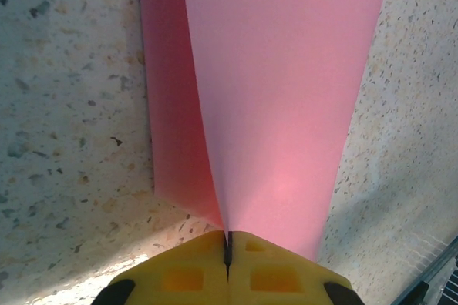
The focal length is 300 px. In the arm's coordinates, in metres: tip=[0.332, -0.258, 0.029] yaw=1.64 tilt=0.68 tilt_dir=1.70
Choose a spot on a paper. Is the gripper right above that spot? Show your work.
Paper: at (286, 84)
Where the gripper would land: (201, 222)
Error right in the picture ≈ 0.038 m
Error up in the picture ≈ 0.042 m
Picture right, in the arm's axes = (cos(yaw), sin(yaw)) = (cos(1.64), sin(1.64)) = (-0.069, 0.998)
Picture up, in the arm's axes = (-sin(yaw), cos(yaw)) = (-0.998, -0.069)
Move = error right × picture right + error up × picture up = 0.038 × (-0.069, 0.998) + 0.042 × (-0.998, -0.069) = (-0.045, 0.035) m
Target = tip + move = (0.332, -0.258) + (-0.045, 0.035) = (0.287, -0.223) m
Distance to move = √((-0.045)² + 0.035²) = 0.057 m
Lined up (within 0.02 m)? 0.057 ≥ 0.02, so no
